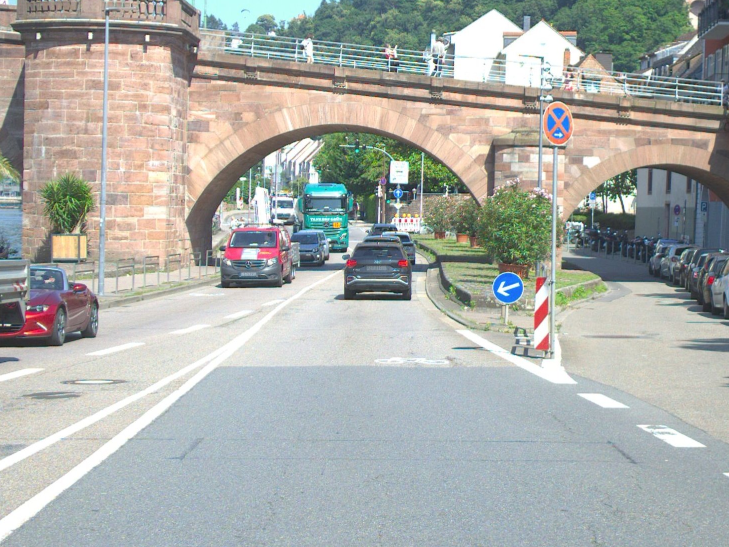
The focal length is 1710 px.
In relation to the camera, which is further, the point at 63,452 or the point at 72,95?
the point at 72,95

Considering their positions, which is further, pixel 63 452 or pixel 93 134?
pixel 93 134

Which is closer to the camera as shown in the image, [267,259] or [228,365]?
[228,365]

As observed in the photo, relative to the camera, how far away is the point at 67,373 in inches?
806

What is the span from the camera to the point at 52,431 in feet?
46.3

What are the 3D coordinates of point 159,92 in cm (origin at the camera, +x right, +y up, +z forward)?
(-725, 635, 6061)

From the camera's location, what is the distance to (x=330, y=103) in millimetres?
65083

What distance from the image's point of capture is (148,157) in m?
60.5

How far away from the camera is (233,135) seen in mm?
65377

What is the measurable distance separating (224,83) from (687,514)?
186 feet

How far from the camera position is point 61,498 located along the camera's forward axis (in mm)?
10329

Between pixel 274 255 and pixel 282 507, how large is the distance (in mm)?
43436

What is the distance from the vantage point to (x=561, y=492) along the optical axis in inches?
419

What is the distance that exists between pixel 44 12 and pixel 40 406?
46.3m

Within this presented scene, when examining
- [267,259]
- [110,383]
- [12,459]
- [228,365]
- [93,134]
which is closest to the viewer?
[12,459]

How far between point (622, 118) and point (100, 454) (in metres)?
53.6

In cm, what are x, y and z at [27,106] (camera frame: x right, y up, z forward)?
(-1287, 633, 6560)

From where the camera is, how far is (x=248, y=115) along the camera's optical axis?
65.3 metres

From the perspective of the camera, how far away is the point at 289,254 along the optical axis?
2104 inches

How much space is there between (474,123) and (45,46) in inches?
635

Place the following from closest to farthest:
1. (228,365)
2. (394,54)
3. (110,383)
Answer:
(110,383), (228,365), (394,54)

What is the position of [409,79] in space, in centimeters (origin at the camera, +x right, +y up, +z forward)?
(172, 725, 6452)

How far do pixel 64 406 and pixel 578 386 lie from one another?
5738 mm
